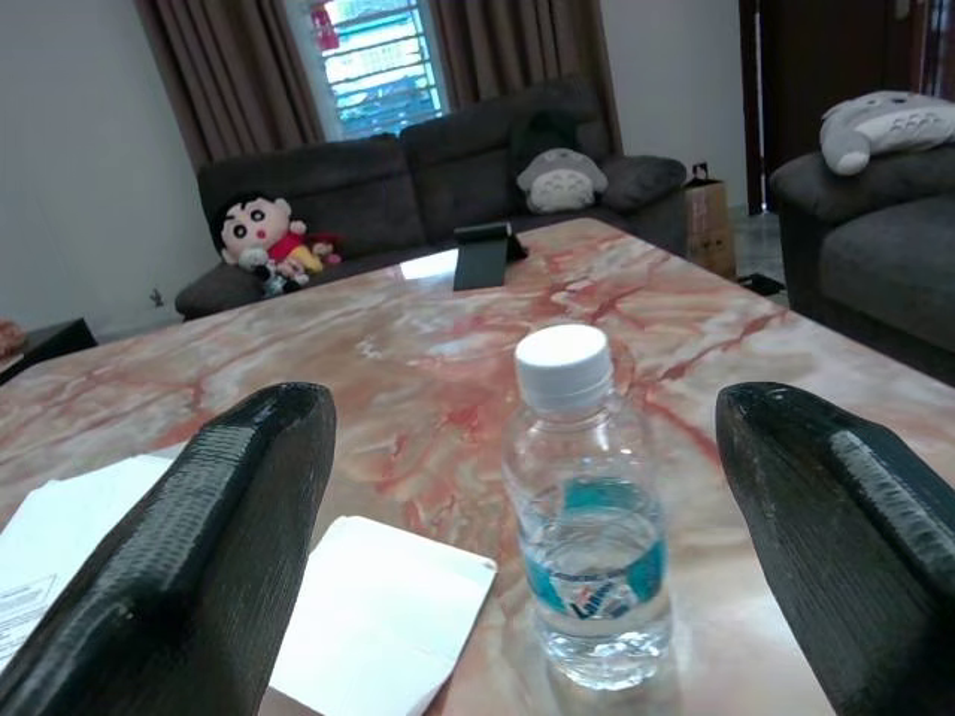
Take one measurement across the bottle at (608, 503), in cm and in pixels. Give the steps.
Actual size ≈ 4.8 cm
Opposite edges: (519, 519), (657, 495)
Size in the image = √((657 - 519)² + (519 - 495)²) = 140 px
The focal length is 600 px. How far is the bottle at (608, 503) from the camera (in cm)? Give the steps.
Distance = focal length × actual size / size in the image = 600 × 4.8 / 140 = 20.6 cm
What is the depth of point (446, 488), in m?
0.364
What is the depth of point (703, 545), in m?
0.279
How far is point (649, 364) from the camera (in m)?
0.445
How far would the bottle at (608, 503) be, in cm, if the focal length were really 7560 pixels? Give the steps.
Distance = focal length × actual size / size in the image = 7560 × 4.8 / 140 = 259.2 cm
